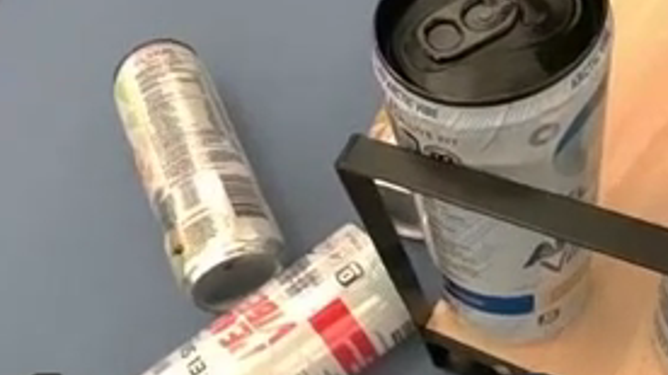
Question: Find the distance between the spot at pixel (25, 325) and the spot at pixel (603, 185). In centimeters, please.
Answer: 31.3

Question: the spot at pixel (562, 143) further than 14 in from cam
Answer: no

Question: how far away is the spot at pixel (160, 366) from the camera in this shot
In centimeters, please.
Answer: 33.8

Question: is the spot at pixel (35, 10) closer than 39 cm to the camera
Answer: no

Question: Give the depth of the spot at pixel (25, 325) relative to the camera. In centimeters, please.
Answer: 43.3

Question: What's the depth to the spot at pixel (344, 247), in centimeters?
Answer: 34.8

